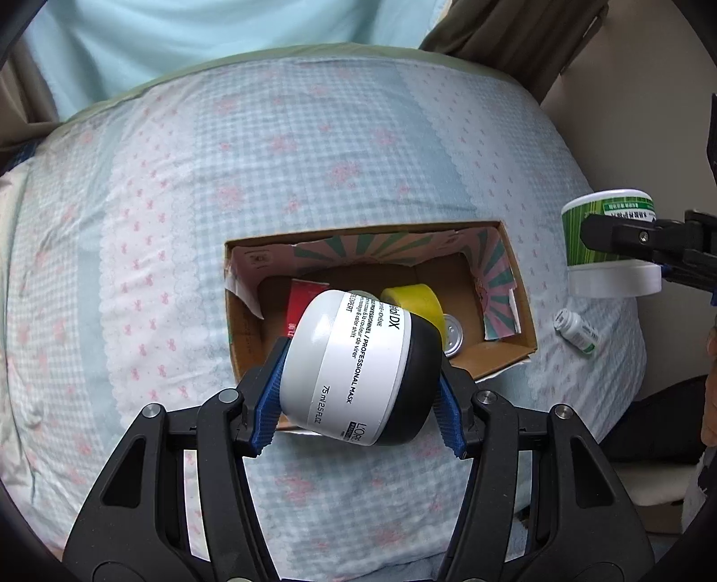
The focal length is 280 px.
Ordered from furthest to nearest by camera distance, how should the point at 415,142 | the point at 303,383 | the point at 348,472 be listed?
the point at 415,142
the point at 348,472
the point at 303,383

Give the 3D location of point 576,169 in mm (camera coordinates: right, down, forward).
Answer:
(611, -293, 550)

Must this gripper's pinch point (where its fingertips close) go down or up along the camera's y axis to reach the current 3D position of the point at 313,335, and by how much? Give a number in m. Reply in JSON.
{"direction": "up", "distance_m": 0.017}

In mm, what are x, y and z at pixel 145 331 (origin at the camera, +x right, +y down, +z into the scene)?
(-276, 74, 273)

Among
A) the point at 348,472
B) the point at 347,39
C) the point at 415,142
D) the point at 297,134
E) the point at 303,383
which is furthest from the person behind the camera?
the point at 347,39

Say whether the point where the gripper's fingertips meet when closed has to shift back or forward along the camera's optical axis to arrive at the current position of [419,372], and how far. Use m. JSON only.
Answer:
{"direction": "back", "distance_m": 0.053}

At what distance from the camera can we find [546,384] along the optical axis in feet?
1.160

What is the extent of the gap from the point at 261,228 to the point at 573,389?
1.919 feet

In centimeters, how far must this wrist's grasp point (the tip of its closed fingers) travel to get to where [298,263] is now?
18.4

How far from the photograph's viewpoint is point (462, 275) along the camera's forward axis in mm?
379

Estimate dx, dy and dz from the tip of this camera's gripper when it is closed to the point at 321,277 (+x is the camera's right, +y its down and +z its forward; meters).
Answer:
(-0.045, -0.031, 0.205)

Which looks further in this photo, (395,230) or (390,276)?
(390,276)

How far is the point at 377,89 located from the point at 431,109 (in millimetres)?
117

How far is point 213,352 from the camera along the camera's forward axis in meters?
0.289

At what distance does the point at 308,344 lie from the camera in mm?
76

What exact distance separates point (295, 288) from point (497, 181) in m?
0.409

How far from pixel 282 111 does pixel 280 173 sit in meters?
0.141

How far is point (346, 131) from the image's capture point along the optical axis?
41.4 centimetres

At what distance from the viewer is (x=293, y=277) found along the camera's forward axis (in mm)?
328

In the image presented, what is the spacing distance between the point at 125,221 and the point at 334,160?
343 millimetres

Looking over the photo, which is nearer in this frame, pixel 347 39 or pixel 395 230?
pixel 395 230

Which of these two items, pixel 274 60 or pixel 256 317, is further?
pixel 274 60

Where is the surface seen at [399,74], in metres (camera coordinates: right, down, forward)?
(0.090, -0.441, 0.487)

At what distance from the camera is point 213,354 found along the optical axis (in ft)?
0.946

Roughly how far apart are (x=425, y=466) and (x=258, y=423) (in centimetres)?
32.8

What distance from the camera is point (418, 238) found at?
11.66 inches

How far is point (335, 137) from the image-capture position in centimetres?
40.6
